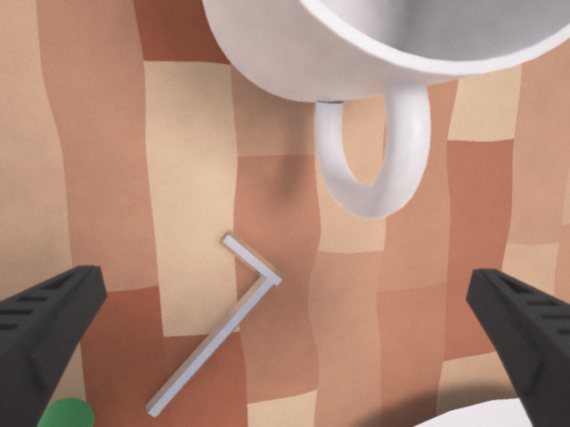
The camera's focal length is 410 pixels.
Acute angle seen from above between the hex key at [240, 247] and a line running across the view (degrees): 47°
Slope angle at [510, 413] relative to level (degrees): 20°
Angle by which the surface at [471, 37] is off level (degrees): 89°
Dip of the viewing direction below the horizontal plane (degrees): 74°
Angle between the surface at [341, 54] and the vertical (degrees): 0°
